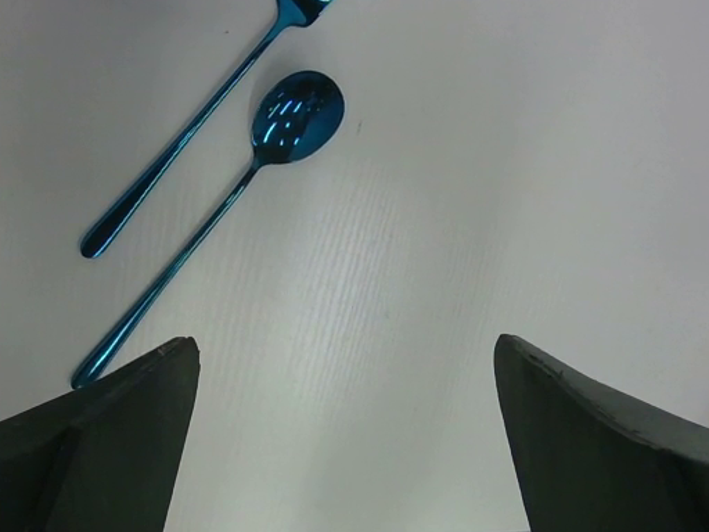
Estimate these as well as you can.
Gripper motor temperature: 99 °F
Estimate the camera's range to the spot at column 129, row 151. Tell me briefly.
26 cm from the camera.
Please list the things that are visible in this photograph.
Blue spoon, blue fork, dark gripper fingers, pale surface
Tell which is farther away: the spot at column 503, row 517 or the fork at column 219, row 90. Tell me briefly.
The spot at column 503, row 517 is farther.
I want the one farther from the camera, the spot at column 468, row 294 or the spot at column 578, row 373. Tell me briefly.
The spot at column 468, row 294 is deeper.
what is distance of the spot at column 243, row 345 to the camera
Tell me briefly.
Somewhere near 31 cm.
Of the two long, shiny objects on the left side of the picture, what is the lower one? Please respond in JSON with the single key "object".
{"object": "spoon"}
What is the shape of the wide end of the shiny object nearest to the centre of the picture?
The wide end is oval.
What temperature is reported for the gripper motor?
99 °F
